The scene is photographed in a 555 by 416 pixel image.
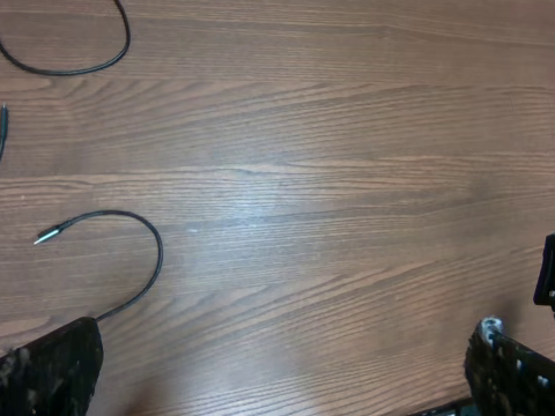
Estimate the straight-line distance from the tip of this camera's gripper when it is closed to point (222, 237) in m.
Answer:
0.400

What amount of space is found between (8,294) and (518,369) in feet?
1.614

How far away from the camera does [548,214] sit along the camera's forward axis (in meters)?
0.635

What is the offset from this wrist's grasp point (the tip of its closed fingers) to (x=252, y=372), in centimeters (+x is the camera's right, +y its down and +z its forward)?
(-3.3, 17.3, 37.6)

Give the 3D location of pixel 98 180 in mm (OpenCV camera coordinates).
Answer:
(-216, -33, 461)

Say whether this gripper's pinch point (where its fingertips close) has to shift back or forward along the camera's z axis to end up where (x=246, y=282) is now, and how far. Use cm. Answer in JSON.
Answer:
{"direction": "forward", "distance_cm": 39.2}

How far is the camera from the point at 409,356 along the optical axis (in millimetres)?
528

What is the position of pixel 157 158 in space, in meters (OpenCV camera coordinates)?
(-0.152, -0.062, 0.482)

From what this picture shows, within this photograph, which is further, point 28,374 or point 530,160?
point 530,160

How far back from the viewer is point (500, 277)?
58.8cm

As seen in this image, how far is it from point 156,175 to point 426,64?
467 mm

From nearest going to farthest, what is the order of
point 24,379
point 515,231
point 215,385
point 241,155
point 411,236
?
point 24,379 → point 215,385 → point 241,155 → point 411,236 → point 515,231

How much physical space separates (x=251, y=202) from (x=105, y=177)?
0.182 meters

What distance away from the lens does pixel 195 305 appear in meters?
0.467

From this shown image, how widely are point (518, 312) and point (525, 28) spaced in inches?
20.77

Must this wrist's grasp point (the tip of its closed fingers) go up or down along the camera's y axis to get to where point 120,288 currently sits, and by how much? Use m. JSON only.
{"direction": "down", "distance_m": 0.061}

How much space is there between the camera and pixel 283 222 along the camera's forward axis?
0.512 meters

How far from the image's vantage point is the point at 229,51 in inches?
20.89

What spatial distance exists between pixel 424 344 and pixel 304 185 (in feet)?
0.953

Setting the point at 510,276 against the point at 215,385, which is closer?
the point at 215,385

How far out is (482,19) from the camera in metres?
0.666

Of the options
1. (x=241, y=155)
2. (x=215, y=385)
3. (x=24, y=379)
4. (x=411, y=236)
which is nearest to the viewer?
(x=24, y=379)

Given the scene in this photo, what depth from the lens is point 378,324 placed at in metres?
0.524

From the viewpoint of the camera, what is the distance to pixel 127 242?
458 mm

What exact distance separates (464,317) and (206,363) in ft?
1.265

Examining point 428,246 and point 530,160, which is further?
point 530,160

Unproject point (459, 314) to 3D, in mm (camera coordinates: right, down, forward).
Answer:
(277, 163, 559)
